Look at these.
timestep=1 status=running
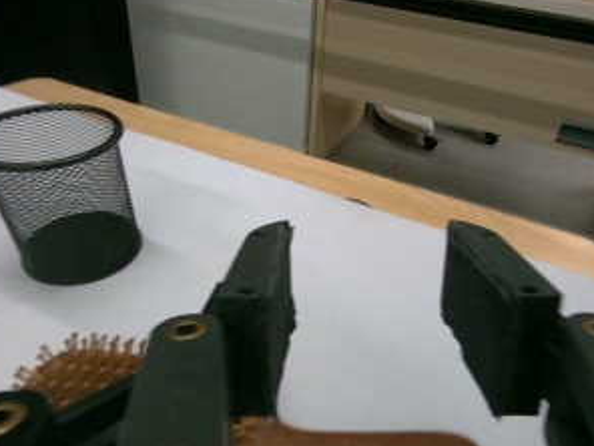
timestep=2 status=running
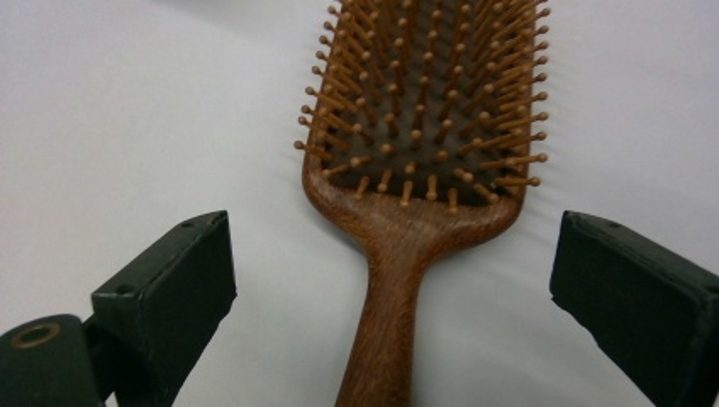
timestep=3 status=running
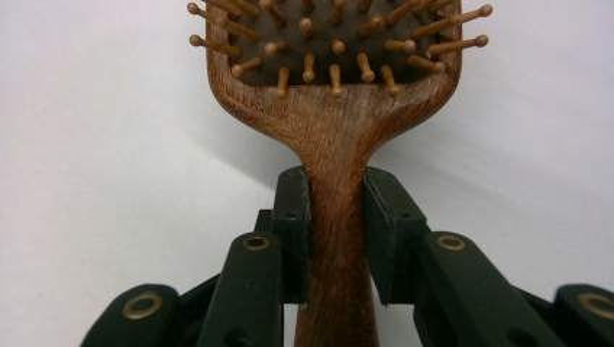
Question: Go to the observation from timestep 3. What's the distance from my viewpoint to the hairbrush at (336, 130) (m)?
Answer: Approximately 0.087 metres.

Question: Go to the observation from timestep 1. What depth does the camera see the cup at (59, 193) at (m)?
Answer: Approximately 0.278 metres.

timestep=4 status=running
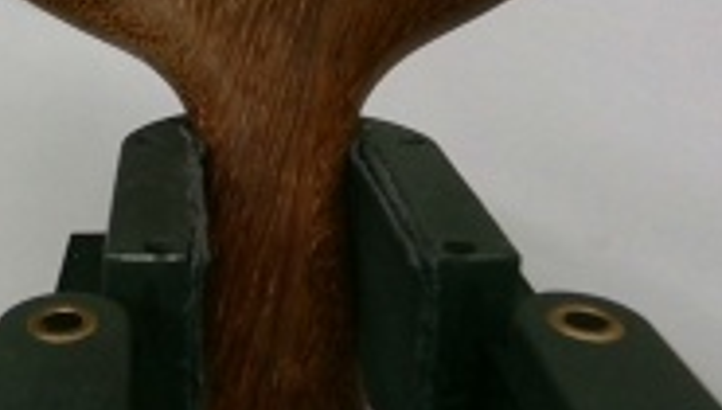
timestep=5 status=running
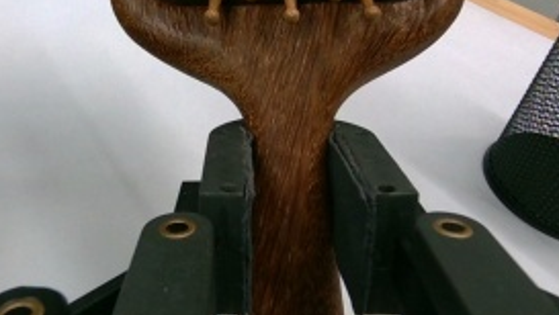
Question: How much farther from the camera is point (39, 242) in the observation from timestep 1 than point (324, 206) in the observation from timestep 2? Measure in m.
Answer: 0.160 metres.

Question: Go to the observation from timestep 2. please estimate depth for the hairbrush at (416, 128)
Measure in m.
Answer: Approximately 0.133 metres.

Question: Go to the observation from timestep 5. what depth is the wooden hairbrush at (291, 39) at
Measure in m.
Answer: Approximately 0.084 metres.

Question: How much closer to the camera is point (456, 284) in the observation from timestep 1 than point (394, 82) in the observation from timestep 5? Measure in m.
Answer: 0.237 metres.

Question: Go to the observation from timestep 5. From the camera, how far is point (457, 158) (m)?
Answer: Approximately 0.278 metres.

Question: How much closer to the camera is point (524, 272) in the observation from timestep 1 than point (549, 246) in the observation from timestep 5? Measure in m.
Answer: 0.164 metres.

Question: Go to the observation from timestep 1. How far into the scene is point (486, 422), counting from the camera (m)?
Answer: Approximately 0.241 metres.

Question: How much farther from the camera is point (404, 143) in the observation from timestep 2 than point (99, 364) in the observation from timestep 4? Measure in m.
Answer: 0.072 metres.

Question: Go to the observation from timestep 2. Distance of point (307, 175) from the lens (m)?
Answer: Approximately 0.139 metres.

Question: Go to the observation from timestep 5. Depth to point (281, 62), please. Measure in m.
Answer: Approximately 0.084 metres.

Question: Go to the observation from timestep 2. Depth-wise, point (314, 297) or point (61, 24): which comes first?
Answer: Point (314, 297).

